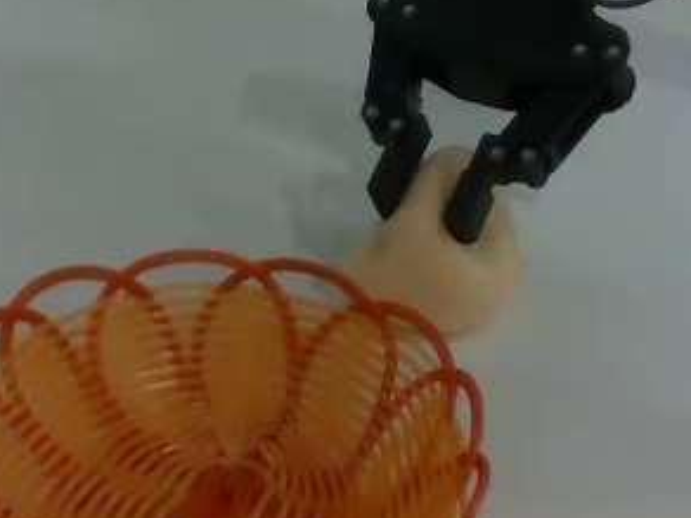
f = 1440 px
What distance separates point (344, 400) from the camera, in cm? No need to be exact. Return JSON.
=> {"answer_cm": 40}
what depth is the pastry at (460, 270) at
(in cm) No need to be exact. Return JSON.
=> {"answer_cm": 47}
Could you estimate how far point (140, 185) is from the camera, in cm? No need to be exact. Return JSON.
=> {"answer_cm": 52}
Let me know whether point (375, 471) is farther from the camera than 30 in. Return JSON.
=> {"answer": false}
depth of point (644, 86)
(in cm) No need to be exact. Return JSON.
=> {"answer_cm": 66}
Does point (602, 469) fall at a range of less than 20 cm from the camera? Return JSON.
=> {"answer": false}
